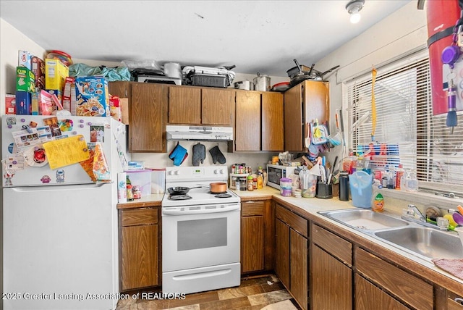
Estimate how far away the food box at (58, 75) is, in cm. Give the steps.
Edge pixels: (56, 59), (56, 90)
True span ≈ 26.3 cm
Span in the image = 90 - 59 = 31 px
Focal length ≈ 200 px
Distance = focal length × true span / span in the image = 200 × 26.3 / 31 = 169.7 cm
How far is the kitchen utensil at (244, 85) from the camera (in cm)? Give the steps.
Edge pixels: (233, 84), (253, 85)
True span ≈ 25.7 cm
Span in the image = √((253 - 233)² + (85 - 84)²) = 20 px
Distance = focal length × true span / span in the image = 200 × 25.7 / 20 = 257.0 cm
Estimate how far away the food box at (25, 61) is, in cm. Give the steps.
Edge pixels: (18, 50), (30, 69)
True span ≈ 18.9 cm
Span in the image = √((30 - 18)² + (69 - 50)²) = 22 px
Distance = focal length × true span / span in the image = 200 × 18.9 / 22 = 171.8 cm
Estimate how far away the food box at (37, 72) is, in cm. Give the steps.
Edge pixels: (38, 57), (37, 88)
True span ≈ 27.5 cm
Span in the image = √((38 - 37)² + (88 - 57)²) = 31 px
Distance = focal length × true span / span in the image = 200 × 27.5 / 31 = 177.4 cm
